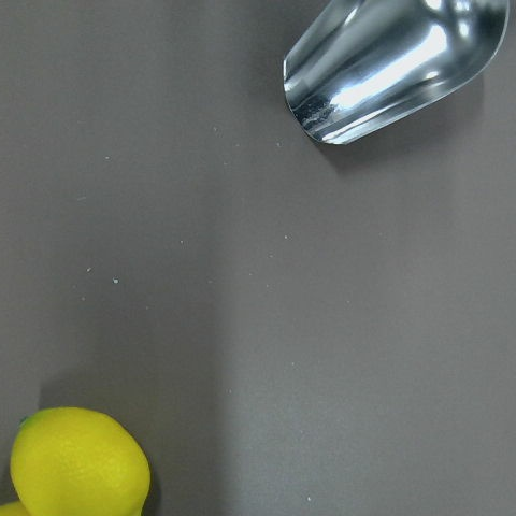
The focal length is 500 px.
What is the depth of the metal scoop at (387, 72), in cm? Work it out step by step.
Physical size ≈ 12.4 cm
Edges: (284, 72), (481, 72)
Size in the image = 481 - 284 = 197 px
Distance = focal length · physical size / size in the image = 500 · 12.4 / 197 = 31.5 cm
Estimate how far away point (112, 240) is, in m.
0.337
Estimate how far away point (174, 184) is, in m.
0.338
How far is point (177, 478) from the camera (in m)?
0.342
